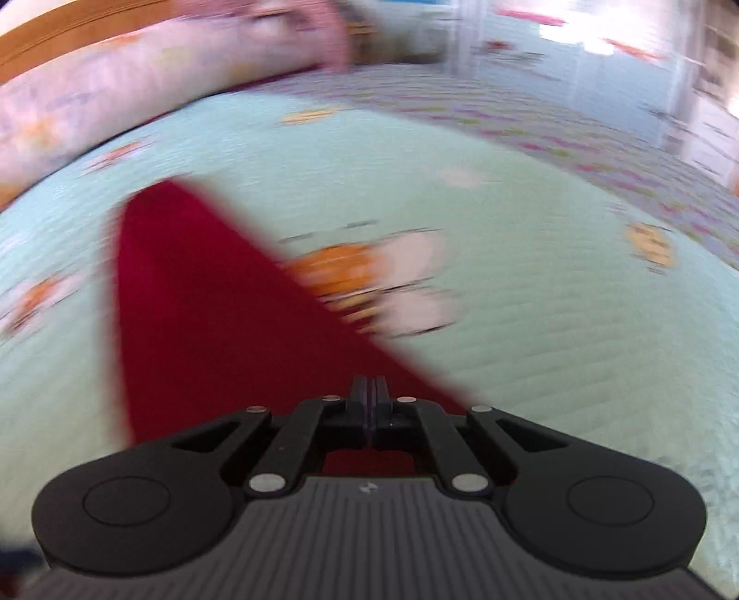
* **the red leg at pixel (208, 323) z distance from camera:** 7 in
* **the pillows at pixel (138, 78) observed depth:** 19 in
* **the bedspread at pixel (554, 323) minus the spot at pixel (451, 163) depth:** -6 in
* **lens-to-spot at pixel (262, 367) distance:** 6 in
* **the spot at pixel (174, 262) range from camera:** 9 in
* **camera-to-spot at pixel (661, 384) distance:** 7 in
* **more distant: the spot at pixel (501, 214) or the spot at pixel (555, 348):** the spot at pixel (501, 214)
